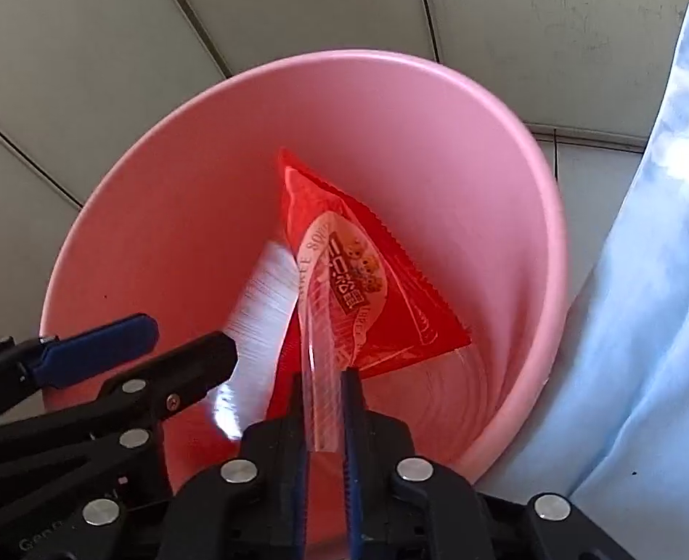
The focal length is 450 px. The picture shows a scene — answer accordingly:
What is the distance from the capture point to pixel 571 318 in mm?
130

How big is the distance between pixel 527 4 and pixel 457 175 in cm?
44.8

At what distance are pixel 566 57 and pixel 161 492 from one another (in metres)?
0.675

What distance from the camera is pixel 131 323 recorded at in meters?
0.169

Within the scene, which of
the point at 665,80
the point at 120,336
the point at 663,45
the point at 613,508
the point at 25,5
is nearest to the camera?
the point at 613,508

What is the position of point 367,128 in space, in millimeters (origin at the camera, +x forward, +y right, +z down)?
(232, 13, -81)

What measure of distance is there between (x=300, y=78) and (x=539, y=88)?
53.7cm

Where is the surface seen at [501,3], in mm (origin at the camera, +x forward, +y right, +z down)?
(486, 213, -364)

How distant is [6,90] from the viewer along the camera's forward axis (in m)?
0.375

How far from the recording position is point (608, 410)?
0.370ft

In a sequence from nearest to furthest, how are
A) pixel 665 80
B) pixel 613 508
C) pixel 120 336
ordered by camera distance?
pixel 613 508 → pixel 120 336 → pixel 665 80

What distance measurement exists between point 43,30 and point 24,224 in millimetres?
248

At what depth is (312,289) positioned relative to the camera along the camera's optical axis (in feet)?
0.442

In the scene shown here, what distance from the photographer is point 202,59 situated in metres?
0.690

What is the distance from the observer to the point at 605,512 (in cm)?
10.3

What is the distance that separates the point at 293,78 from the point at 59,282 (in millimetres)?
159

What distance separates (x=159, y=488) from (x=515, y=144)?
15.9 centimetres

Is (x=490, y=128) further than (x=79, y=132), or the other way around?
(x=79, y=132)

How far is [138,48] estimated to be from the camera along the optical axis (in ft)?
1.813

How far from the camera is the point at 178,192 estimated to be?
0.239 metres

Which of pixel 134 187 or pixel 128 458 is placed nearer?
pixel 128 458

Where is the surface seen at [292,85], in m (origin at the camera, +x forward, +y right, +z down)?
(0.221, -0.027, -0.103)

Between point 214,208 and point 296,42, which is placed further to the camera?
point 296,42
